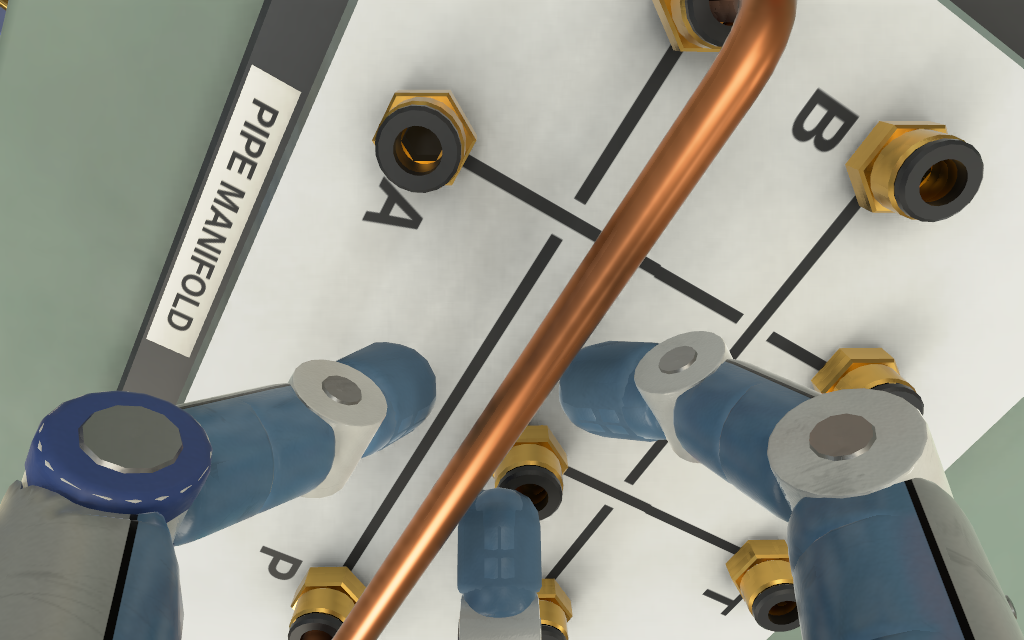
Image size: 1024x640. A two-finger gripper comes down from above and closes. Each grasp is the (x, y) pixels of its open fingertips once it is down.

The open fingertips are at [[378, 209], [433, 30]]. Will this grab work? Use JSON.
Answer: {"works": true}

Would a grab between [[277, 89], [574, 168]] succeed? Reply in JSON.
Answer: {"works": false, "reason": "blocked"}

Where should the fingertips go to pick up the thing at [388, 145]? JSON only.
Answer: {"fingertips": [[403, 209], [461, 53]]}

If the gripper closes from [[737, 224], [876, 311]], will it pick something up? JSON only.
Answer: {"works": false, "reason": "misses"}

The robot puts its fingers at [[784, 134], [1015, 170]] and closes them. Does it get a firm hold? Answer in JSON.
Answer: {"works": true}

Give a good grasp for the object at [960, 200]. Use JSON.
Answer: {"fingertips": [[843, 257], [957, 62]]}

